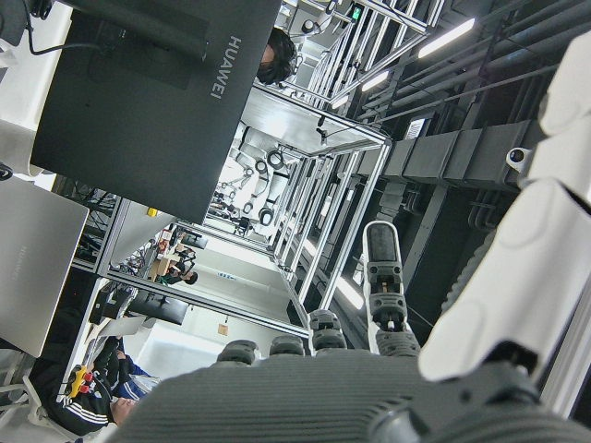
depth order the point at (524, 347) vs the point at (85, 310) - farther = point at (85, 310)
the point at (114, 294) depth value (m) = 2.34
the point at (330, 315) ↔ the point at (114, 294) distance (m) = 2.37
